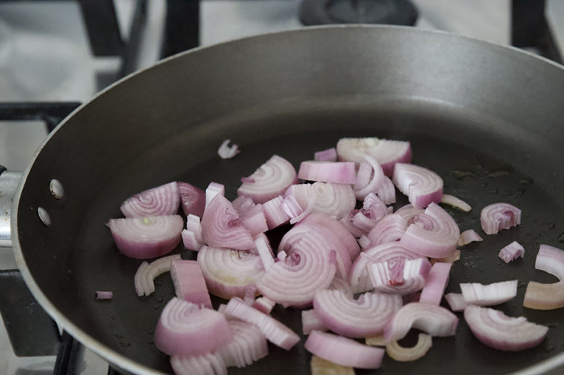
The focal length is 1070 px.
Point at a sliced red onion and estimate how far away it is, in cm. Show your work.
Location: (355, 312)
Edge pixels: (314, 309), (395, 312)
Size in the image = sqrt((395 - 314)^2 + (312 - 309)^2) = 81 px
Actual size: about 3.4 cm
Depth = focal length * actual size / size in the image = 1070 * 3.4 / 81 = 44.9 cm
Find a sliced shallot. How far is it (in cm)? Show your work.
Location: (503, 329)
Edge pixels: (464, 318), (543, 340)
Size in the image = sqrt((543 - 464)^2 + (340 - 318)^2) = 82 px
Actual size: about 3.4 cm
Depth = focal length * actual size / size in the image = 1070 * 3.4 / 82 = 44.4 cm
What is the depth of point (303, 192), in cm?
50.6
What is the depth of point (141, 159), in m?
0.545
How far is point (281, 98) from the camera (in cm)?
57.4
